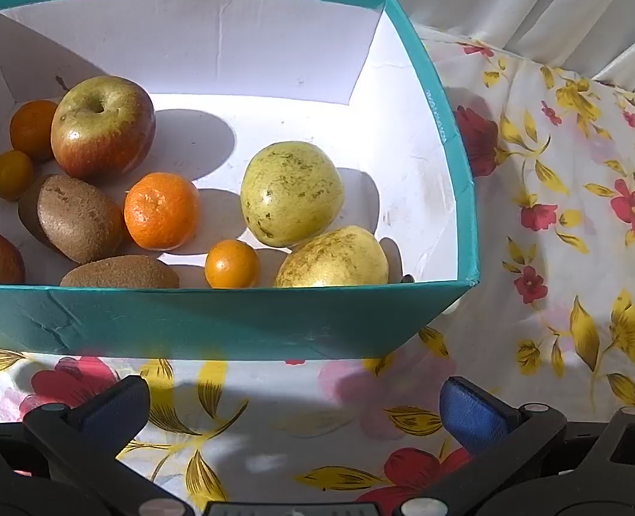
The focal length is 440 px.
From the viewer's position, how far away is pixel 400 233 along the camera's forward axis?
0.245 meters

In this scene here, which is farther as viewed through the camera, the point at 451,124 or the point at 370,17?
the point at 370,17

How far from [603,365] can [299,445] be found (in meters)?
0.237

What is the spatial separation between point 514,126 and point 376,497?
32.6cm

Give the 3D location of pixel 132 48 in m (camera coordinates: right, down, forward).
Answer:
(-0.126, -0.147, 0.265)

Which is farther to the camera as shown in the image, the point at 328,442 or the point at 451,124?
the point at 328,442

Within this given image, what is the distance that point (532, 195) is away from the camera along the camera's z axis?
0.333 metres

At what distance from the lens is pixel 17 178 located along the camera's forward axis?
23.3cm

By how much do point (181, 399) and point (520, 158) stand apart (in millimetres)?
322

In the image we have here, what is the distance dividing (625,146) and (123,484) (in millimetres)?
552

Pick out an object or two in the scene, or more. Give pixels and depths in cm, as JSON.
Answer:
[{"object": "mandarin", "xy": [160, 210], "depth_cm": 22.9}, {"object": "teal box", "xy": [180, 322], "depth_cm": 16.4}, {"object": "apple", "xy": [102, 126], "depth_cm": 22.2}]

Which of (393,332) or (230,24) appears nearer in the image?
(393,332)

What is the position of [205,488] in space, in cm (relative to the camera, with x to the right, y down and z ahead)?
(-5.7, 11.9, 20.2)

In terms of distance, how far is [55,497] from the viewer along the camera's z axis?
0.163 ft

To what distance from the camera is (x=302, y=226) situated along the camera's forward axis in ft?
0.772

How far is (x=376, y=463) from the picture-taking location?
22.5 centimetres

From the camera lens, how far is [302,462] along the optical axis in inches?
8.59

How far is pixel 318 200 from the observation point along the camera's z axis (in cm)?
23.3
